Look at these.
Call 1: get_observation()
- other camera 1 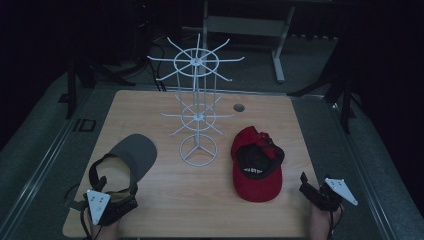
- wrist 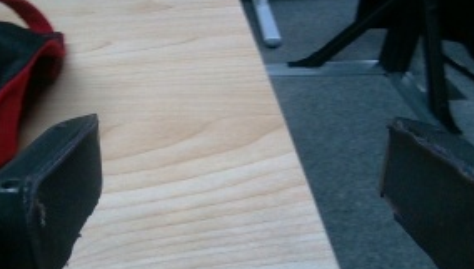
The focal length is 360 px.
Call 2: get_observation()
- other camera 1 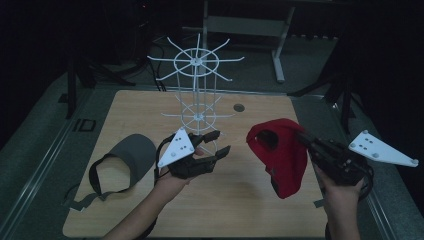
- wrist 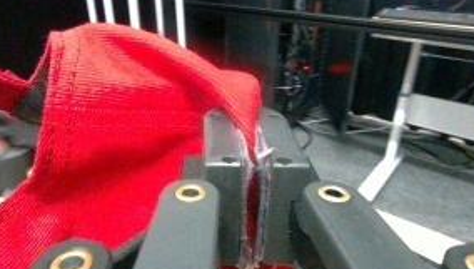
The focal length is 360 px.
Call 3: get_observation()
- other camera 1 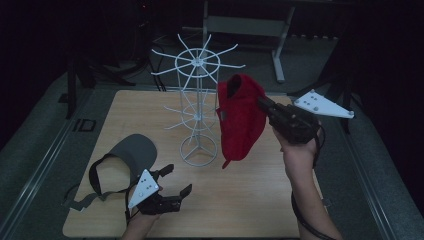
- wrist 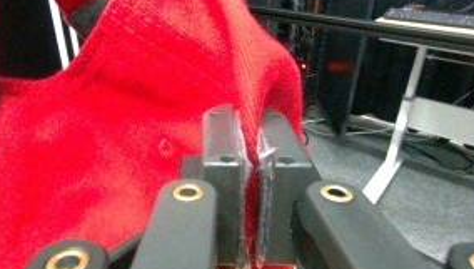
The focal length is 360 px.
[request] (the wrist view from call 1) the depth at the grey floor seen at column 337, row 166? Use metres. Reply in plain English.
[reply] The photo places the grey floor seen at column 337, row 166 at a depth of 1.014m.
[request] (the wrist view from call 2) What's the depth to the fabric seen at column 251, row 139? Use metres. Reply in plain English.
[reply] From where the picture was taken, the fabric seen at column 251, row 139 is about 0.094m away.
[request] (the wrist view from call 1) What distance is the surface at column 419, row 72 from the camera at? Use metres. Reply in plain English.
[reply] The camera is separated from the surface at column 419, row 72 by 1.308m.
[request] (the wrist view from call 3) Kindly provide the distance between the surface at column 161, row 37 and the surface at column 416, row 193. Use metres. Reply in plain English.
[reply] The distance from the surface at column 161, row 37 to the surface at column 416, row 193 is 1.762m.
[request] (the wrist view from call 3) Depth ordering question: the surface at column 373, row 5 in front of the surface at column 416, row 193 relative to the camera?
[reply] yes
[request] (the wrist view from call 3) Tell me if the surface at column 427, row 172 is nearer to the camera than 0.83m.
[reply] no
